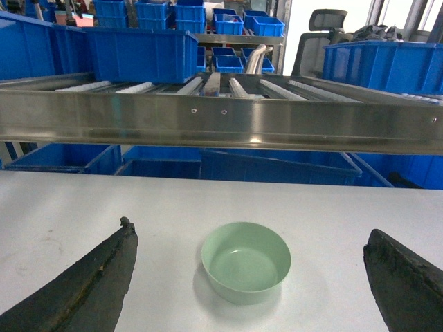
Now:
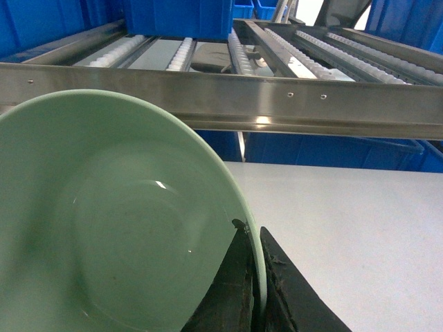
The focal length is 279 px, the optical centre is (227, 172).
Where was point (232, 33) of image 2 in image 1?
[195, 80]
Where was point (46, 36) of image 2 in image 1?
[10, 77]
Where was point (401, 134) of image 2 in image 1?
[309, 147]
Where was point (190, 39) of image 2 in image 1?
[150, 83]
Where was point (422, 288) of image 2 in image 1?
[303, 281]
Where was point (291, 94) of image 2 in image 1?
[195, 110]
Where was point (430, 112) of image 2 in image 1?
[329, 125]
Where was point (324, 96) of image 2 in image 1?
[225, 111]
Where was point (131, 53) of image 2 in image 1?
[88, 92]
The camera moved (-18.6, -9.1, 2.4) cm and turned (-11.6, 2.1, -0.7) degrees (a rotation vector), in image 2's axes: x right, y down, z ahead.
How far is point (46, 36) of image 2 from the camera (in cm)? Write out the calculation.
In image 1: (10, 77)
Lens distortion: small
Corrected for the turn = (10, 77) rotated by (11.6, -2.1, 0.7) degrees = (-28, 1)
Disparity in x = -28 - 46 = -74 px
Pixels from centre = -28 - 227 = -255 px
Depth = (focal length * move right - pixels from centre * move ahead) / disparity = (279 * (-18.6) - (-255) * 2.4) / (-74) = (-5189.4 - (-612)) / (-74) = -4577.4 / (-74) = 61.9 cm
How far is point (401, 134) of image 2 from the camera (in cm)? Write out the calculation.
In image 1: (309, 147)
Lens distortion: small
Corrected for the turn = (309, 147) rotated by (11.6, -2.1, 0.7) degrees = (302, 90)
Disparity in x = 302 - 401 = -99 px
Pixels from centre = 302 - 227 = 75 px
Depth = (focal length * move right - pixels from centre * move ahead) / disparity = (279 * (-18.6) - 75 * 2.4) / (-99) = (-5189.4 - 180) / (-99) = -5369.4 / (-99) = 54.2 cm
